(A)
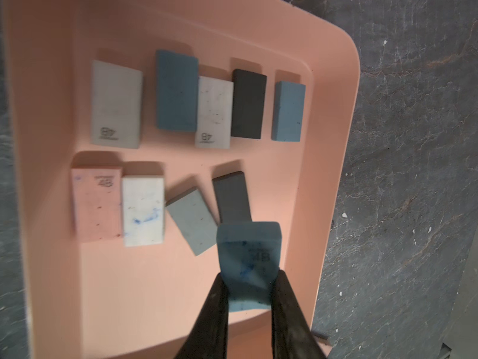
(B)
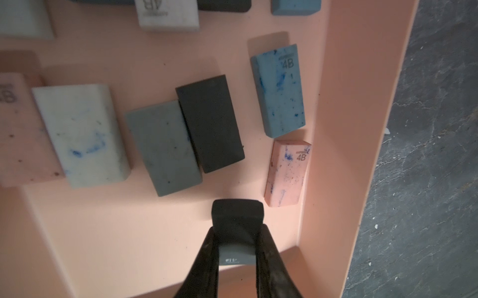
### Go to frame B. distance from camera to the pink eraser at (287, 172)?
About 10.9 cm.

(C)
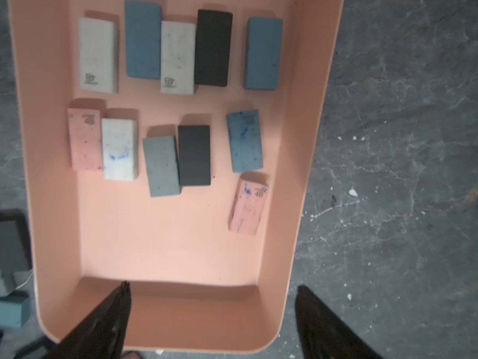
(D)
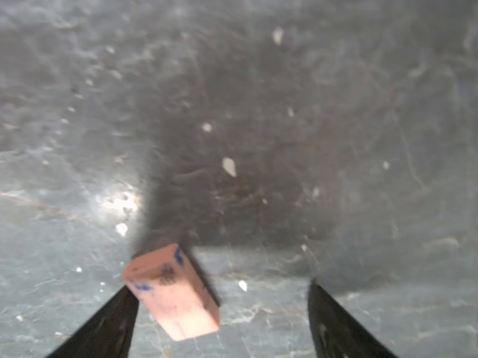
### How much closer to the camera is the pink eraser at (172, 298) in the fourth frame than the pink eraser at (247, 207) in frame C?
8.7 cm.

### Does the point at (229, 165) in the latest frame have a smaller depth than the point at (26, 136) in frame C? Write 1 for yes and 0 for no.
1

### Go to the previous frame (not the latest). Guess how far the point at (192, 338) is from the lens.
About 16.7 cm.

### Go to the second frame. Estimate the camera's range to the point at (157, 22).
About 6.9 cm.

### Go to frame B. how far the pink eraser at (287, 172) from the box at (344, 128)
About 4.0 cm.

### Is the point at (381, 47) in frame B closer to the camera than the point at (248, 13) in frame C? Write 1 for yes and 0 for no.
1

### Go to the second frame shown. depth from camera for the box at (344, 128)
About 9.3 cm.

